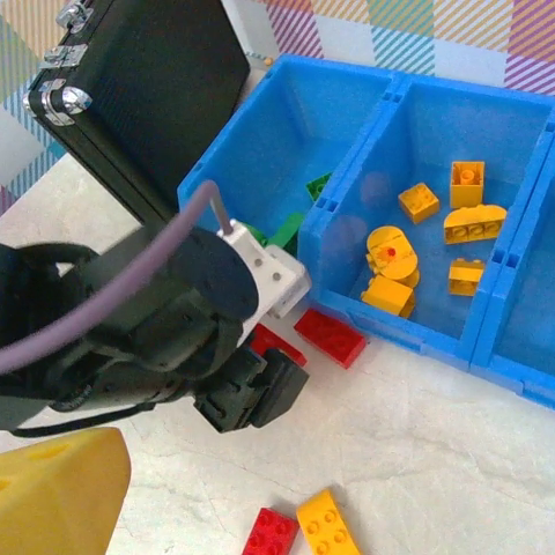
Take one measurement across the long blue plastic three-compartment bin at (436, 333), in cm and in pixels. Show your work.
Physical size ≈ 25.2 cm
Opposite edges: (439, 358), (484, 86)
Apparent size = √((484 - 439)² + (358 - 86)²) = 276 px
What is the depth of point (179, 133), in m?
0.504
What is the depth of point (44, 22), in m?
0.654
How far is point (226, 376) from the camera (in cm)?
31.8
